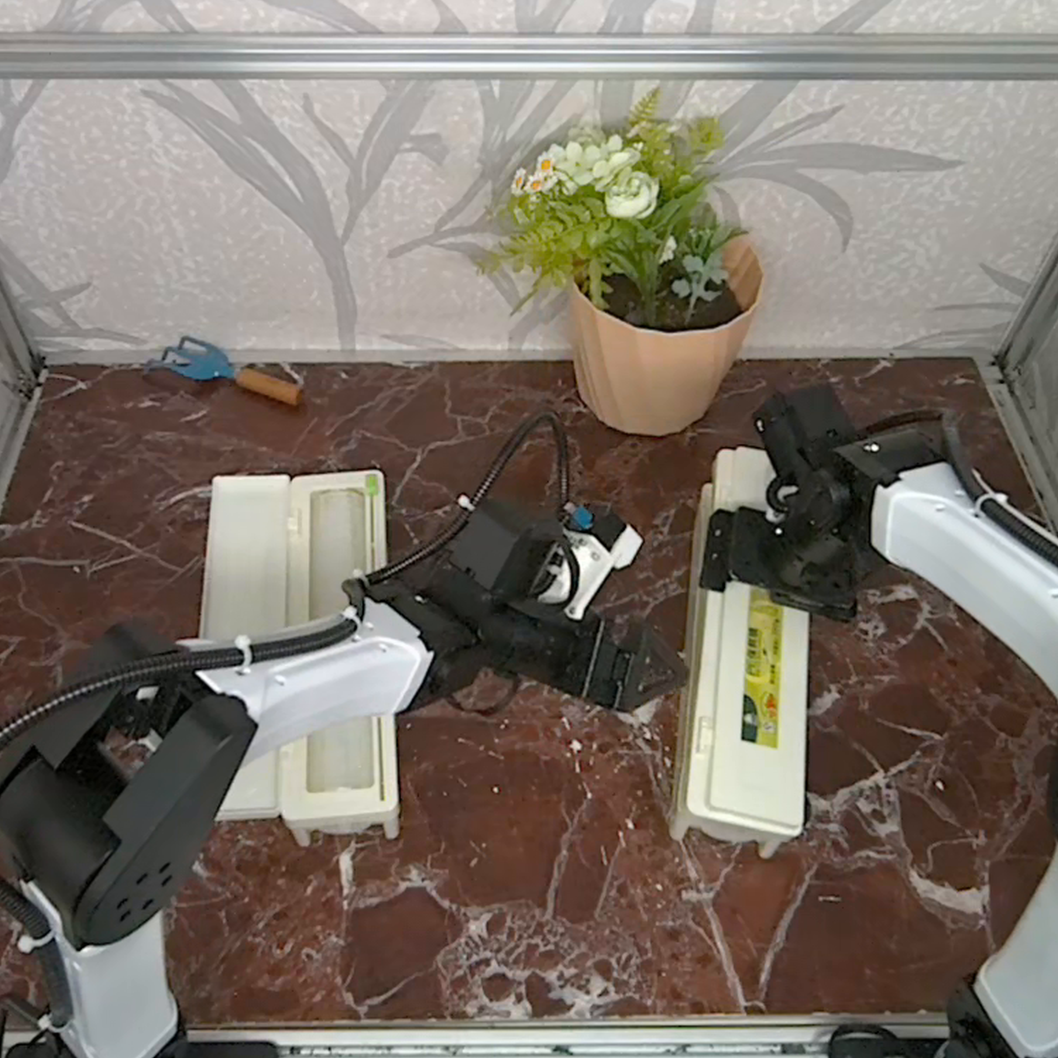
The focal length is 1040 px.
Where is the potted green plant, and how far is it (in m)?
(621, 215), 0.941 m
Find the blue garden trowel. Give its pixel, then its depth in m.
(188, 357), 1.244 m
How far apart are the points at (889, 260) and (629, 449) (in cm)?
36.9
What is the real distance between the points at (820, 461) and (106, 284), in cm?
83.7
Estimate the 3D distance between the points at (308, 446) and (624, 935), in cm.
59.1
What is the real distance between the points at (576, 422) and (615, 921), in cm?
53.0
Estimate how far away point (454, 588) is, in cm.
73.2
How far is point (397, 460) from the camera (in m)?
1.14
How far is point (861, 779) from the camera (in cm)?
90.9
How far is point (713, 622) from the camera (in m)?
0.89
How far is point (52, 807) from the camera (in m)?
0.49
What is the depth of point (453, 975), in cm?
80.9
